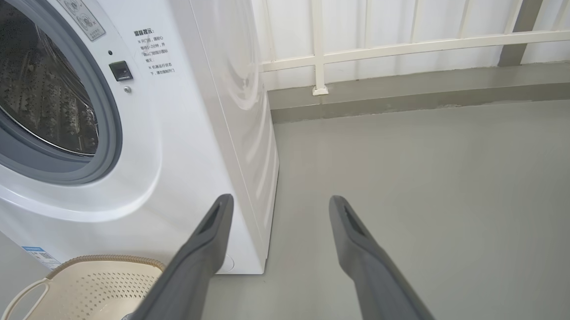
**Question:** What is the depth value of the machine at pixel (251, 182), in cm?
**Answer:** about 45.5 centimetres

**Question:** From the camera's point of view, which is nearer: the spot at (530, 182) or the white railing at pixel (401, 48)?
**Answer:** the spot at (530, 182)

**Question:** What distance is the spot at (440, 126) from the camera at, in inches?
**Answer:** about 34.9 inches

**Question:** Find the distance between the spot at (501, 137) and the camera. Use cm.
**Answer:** about 78.5 centimetres

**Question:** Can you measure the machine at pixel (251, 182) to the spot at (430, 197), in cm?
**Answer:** about 47.5 centimetres

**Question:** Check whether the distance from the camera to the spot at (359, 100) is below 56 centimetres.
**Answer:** no

